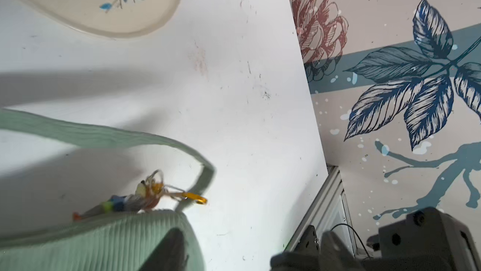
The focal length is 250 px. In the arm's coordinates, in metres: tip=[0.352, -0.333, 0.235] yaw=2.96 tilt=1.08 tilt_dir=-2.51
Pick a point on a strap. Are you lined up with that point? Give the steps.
Strap: pixel (107, 140)
Going straight down, the gripper lands at: (65, 194)
Gap right in the picture ≈ 0.029 m
Gap up in the picture ≈ 0.047 m
Picture right, in the arm's axes = (cos(yaw), sin(yaw)) = (cos(2.96), sin(2.96)) = (-0.984, 0.181)
Picture up, in the arm's axes = (-sin(yaw), cos(yaw)) = (-0.181, -0.984)
Move = gap right × picture right + gap up × picture up = 0.029 × (-0.984, 0.181) + 0.047 × (-0.181, -0.984) = (-0.037, -0.041) m
Goal = tip + move = (0.352, -0.333) + (-0.037, -0.041) = (0.315, -0.374) m
Length of the move = √((-0.037)² + (-0.041)²) = 0.055 m
Lined up (within 0.02 m)? 0.055 ≥ 0.02, so no
